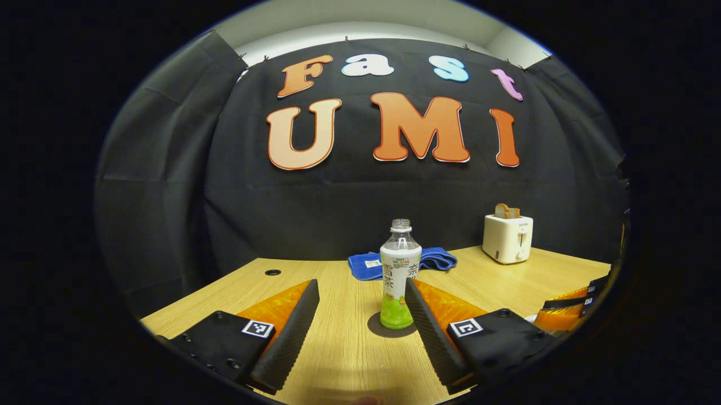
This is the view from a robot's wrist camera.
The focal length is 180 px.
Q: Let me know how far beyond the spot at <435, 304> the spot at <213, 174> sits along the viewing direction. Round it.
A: 54cm.
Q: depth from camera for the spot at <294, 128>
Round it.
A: 64cm.
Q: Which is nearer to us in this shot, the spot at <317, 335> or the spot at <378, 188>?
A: The spot at <317, 335>.
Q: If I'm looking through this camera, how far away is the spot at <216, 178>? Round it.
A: 64cm.
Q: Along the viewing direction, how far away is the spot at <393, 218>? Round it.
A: 63cm.
